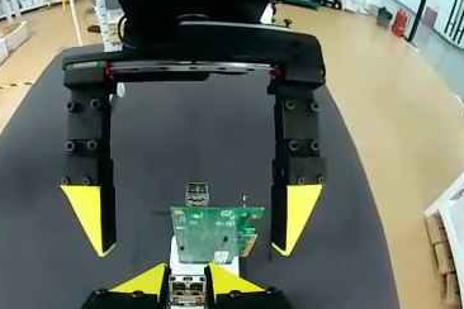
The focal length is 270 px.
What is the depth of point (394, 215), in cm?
112.7
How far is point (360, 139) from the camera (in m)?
1.458
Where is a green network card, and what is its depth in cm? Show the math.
Location: (217, 231)
Edge pixels: (174, 234), (256, 234)
Size in the image = 256 - 174 = 82 px
Real size ≈ 6.8 cm
Distance from the camera = focal length × real size / size in the image = 270 × 6.8 / 82 = 22.4 cm
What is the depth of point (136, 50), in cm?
12.1
